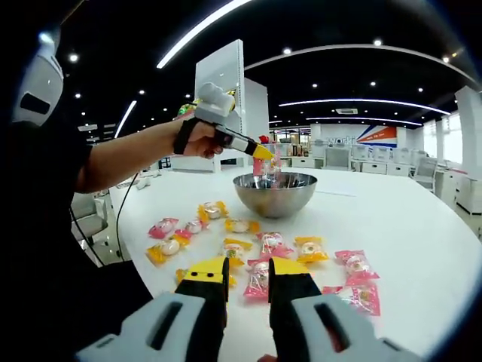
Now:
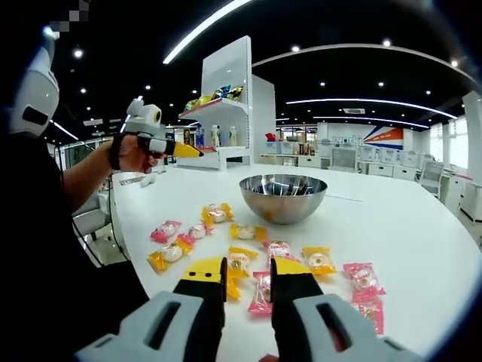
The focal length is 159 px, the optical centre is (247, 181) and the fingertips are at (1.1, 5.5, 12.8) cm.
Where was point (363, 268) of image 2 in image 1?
[355, 254]
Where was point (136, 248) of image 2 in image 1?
[135, 244]
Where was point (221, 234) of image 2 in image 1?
[217, 228]
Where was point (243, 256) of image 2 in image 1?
[238, 246]
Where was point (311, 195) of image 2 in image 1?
[302, 188]
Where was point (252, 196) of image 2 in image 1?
[245, 191]
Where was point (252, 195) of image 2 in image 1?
[245, 191]
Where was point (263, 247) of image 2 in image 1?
[257, 239]
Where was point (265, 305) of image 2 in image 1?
[260, 290]
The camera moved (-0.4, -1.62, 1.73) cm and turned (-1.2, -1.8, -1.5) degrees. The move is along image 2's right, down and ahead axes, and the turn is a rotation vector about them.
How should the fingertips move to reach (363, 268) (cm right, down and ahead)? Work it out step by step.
In image 1: (355, 254)
Lens distortion: too large to triangulate
Depth by eye ≈ 15.8 cm
Right of the camera ≈ 16.7 cm
Down from the camera ≈ 12.5 cm
Offset = (right, down, depth) - fingertips = (16.7, 12.5, 15.8) - (1.1, 5.5, 12.8) = (15.6, 7.0, 3.0) cm
Between the fingers? no
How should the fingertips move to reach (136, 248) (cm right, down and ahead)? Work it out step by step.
In image 1: (135, 244)
Lens distortion: too large to triangulate
Depth by eye ≈ 23.5 cm
Right of the camera ≈ -21.8 cm
Down from the camera ≈ 13.1 cm
Offset = (right, down, depth) - fingertips = (-21.8, 13.1, 23.5) - (1.1, 5.5, 12.8) = (-22.9, 7.6, 10.7) cm
Between the fingers? no
